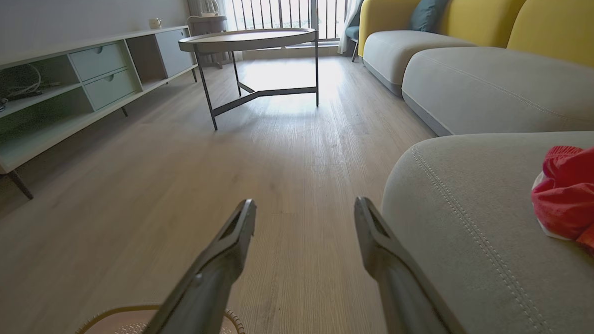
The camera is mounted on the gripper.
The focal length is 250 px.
In camera coordinates, the spot at pixel (171, 40) has a depth of 78 in.
The camera is separated from the spot at pixel (178, 198) by 37 in.
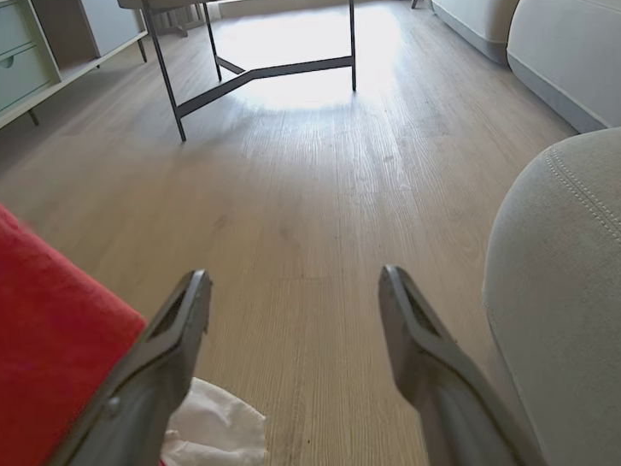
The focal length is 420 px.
In camera coordinates, the spot at pixel (482, 169) has a depth of 41 in.
The camera is separated from the spot at pixel (323, 459) by 22 in.
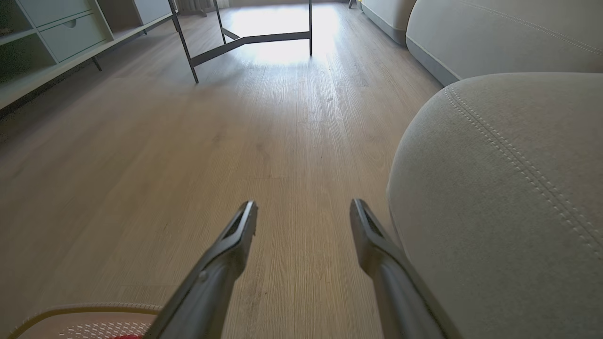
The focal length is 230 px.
In camera coordinates, the spot at pixel (329, 298) has a depth of 17 in.
The camera is separated from the spot at pixel (411, 90) by 39 in.
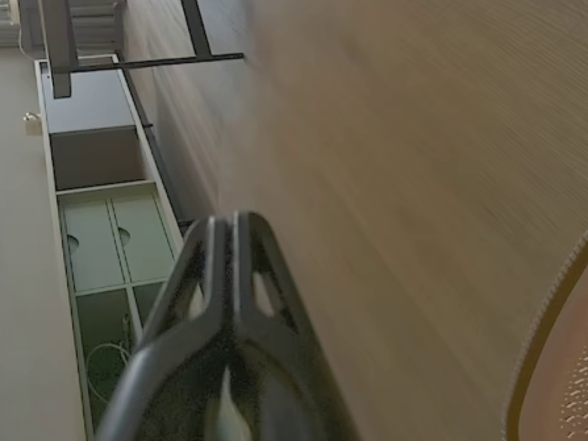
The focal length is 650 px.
In camera coordinates, the spot at pixel (265, 188) has a depth of 60 in.
The camera is separated from the spot at pixel (365, 121) by 40 in.
